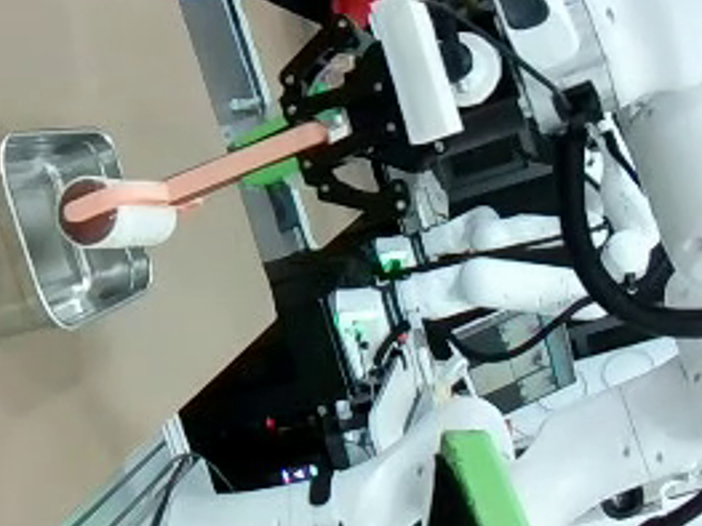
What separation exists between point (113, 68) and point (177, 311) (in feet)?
0.80

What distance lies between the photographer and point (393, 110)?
556 mm

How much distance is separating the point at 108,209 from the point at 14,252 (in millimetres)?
63

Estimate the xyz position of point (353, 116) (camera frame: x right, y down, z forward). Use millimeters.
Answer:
(3, -87, 575)

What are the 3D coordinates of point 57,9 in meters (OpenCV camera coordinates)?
(-0.254, -0.223, 0.802)

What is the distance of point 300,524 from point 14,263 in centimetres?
58.1

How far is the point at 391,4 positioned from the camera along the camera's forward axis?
469mm

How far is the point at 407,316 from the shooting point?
2.23 meters

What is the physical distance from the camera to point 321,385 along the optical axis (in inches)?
81.19

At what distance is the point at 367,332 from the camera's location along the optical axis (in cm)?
217.4

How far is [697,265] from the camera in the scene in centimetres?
54.0

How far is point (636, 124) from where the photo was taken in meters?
0.56

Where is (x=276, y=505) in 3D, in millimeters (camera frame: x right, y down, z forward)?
(-76, 268, 1046)

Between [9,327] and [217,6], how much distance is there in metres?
1.65

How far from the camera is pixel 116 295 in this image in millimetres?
668

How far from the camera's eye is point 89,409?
0.67 meters

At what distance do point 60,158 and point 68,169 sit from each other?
0.046 feet
